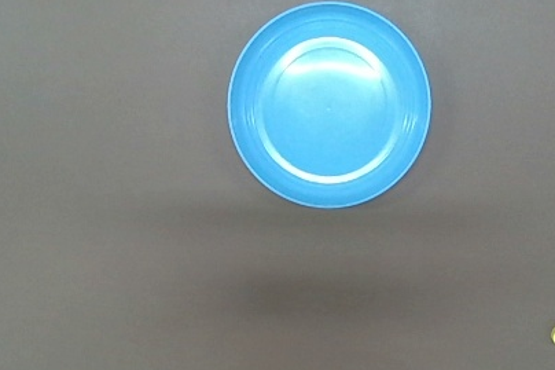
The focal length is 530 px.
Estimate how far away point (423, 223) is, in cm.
56.0
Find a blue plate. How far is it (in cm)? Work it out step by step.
Pixel: (327, 88)
Opposite edges: (329, 2), (329, 207)
Span in pixels = 207 - 2 = 205 px
Physical span: about 19.8 cm
Depth = focal length * physical span / span in pixels = 530 * 19.8 / 205 = 51.2 cm
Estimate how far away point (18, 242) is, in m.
0.591
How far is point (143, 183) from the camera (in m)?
0.569
